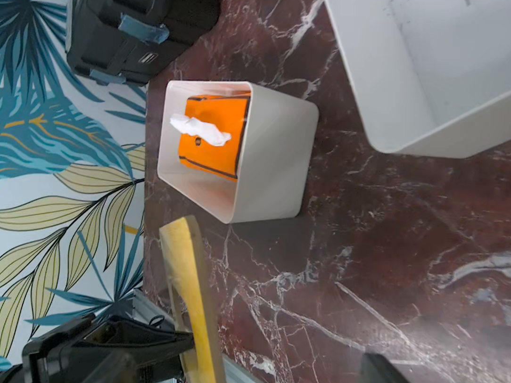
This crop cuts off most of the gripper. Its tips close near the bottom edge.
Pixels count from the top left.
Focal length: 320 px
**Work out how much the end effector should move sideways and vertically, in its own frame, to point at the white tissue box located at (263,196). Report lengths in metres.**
0.020 right / 0.062 down

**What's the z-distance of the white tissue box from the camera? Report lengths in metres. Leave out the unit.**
0.322

